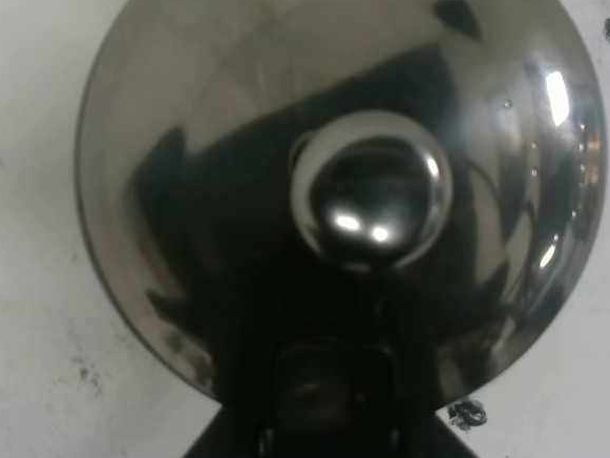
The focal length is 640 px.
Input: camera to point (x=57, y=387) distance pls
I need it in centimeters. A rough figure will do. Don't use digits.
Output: Nineteen centimetres.
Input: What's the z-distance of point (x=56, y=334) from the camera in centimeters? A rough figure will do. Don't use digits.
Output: Nineteen centimetres.
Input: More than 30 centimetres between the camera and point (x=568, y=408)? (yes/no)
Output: No.
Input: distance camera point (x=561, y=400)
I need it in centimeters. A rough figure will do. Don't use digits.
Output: Nineteen centimetres.
